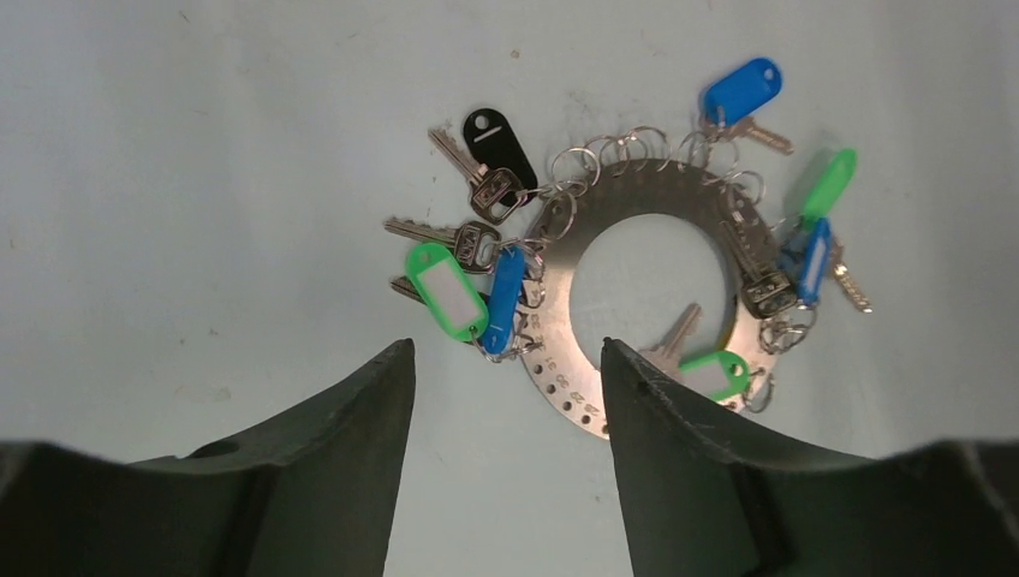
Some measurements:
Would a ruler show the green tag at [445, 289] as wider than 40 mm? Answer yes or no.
no
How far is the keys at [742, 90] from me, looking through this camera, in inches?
10.1
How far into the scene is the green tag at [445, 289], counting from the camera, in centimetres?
23.4
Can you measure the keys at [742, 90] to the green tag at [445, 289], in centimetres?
17.7
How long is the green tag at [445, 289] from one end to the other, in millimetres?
49
